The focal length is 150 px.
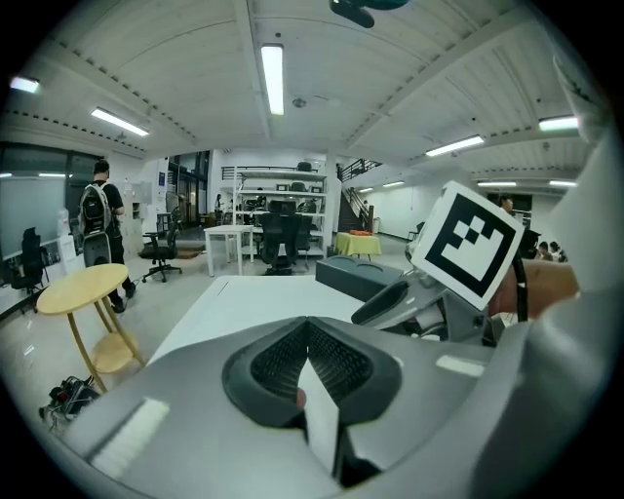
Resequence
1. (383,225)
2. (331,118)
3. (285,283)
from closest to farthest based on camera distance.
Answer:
(285,283)
(331,118)
(383,225)

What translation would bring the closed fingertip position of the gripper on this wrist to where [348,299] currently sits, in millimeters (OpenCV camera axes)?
(104, 91, 273)

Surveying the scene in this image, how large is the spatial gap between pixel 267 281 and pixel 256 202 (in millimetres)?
2852

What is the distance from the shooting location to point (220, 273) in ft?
7.40

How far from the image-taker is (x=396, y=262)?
327.4 cm

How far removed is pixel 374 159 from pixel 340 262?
4192 millimetres

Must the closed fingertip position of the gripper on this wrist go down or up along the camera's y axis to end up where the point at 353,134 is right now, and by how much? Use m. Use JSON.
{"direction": "up", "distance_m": 2.606}

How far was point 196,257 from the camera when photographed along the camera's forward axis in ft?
9.24

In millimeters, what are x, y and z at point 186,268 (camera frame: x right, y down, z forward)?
(-2234, 394, 2246)

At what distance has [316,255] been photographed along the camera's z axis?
3571 millimetres

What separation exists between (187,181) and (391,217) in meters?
8.39

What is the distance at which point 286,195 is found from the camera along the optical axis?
3.08 metres

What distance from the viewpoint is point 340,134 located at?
112.57 inches

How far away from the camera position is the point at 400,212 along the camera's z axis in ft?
16.45

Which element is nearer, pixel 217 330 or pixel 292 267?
pixel 217 330

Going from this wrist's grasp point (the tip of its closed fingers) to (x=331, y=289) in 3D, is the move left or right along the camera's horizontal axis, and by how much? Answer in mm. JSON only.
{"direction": "right", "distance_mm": 65}

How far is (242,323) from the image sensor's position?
0.27 meters

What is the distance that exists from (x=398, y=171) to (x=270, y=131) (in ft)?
14.29

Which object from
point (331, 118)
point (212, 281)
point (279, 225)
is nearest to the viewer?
point (279, 225)

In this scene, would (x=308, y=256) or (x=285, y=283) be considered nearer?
(x=285, y=283)

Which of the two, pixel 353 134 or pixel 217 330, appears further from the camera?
pixel 353 134

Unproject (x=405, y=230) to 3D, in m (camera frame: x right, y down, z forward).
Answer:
(3.654, -0.631, 4.916)

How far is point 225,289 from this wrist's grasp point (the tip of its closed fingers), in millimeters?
376

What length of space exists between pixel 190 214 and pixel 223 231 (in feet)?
15.42

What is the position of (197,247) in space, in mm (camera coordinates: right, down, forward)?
(-2656, -4, 3052)

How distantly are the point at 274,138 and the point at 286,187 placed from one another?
4.557 ft

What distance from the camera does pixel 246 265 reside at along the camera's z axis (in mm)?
2705
